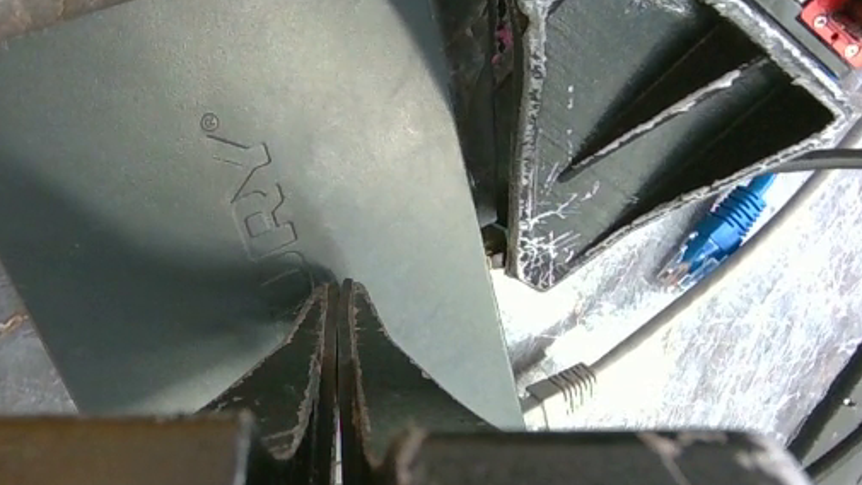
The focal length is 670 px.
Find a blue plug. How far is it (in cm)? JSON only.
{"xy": [733, 217], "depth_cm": 22.4}
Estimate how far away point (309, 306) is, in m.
0.130
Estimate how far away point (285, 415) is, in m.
0.079
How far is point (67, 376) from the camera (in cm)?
13.5
